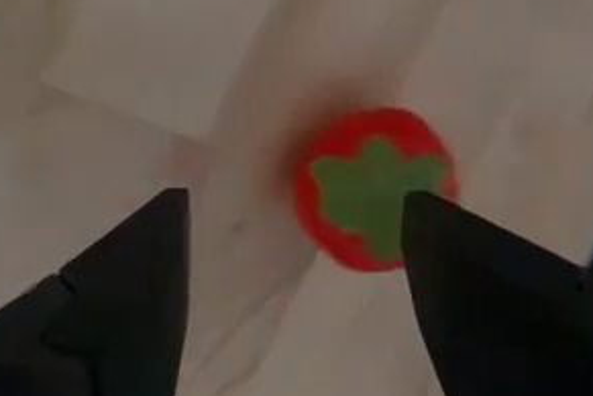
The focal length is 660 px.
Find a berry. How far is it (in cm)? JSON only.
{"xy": [373, 186], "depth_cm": 14.7}
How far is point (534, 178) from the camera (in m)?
0.23
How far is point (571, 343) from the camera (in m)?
0.06
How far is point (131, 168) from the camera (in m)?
0.14
